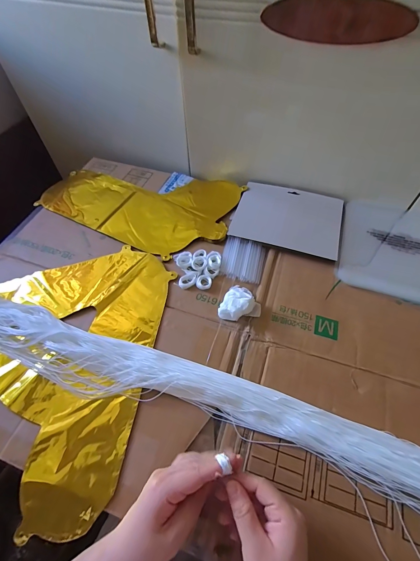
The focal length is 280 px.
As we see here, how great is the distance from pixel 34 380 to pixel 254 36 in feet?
2.018

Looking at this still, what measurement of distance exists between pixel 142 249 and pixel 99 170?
0.953ft

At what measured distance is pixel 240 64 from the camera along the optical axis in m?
0.479

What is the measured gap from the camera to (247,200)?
56.3 cm

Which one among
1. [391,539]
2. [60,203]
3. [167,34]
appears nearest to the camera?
[391,539]

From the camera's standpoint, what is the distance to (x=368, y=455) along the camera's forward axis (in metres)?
0.312

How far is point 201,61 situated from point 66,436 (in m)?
0.605

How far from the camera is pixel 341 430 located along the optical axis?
1.068 ft

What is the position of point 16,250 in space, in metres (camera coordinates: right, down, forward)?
(-0.361, -0.056, 0.515)

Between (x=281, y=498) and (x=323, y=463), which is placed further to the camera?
(x=323, y=463)

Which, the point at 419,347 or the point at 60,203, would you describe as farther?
the point at 60,203

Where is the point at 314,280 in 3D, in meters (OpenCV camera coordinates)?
(0.175, 0.000, 0.466)

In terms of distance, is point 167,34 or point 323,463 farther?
point 167,34

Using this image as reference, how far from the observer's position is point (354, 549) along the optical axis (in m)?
0.287

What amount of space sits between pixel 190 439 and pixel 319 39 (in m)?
0.565

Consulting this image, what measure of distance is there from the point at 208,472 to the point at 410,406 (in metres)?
0.275

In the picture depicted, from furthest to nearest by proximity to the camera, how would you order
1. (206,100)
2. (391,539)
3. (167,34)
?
(206,100) → (167,34) → (391,539)

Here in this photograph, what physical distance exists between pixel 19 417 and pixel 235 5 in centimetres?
64.9

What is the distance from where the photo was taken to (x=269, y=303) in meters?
0.439

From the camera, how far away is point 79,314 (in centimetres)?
43.1

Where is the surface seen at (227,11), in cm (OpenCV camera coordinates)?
(2.6, -40.3, 41.4)

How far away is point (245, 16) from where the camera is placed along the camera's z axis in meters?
0.421

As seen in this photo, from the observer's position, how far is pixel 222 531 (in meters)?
0.294
